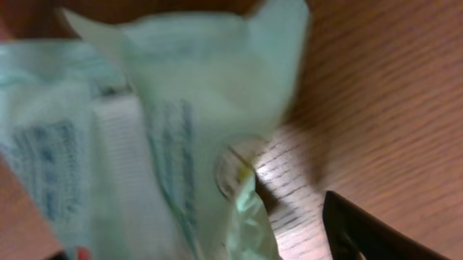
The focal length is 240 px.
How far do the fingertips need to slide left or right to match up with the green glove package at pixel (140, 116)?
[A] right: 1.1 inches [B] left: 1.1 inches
B
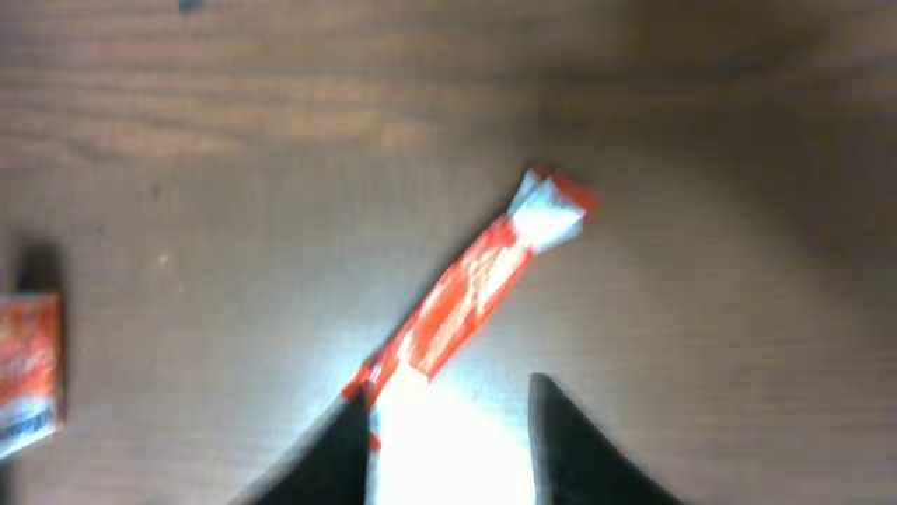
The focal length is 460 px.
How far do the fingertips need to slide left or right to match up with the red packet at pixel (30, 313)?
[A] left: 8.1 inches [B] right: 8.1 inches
A
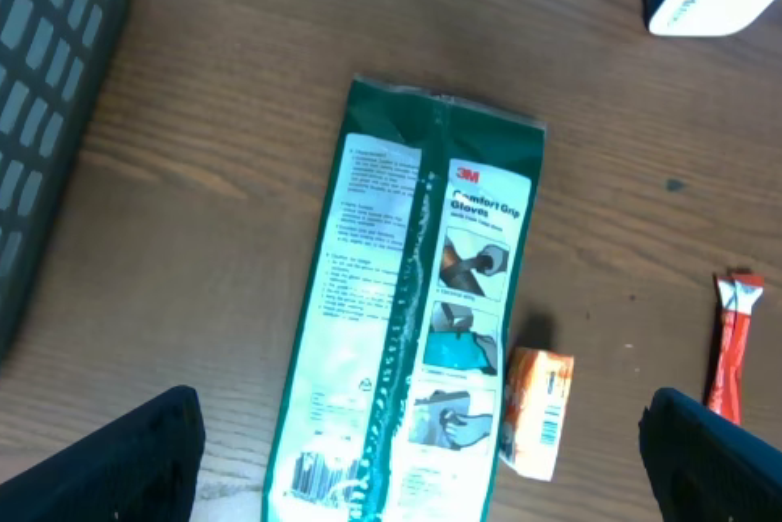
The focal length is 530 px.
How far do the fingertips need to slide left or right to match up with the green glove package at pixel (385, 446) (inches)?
Left: 0.8 inches.
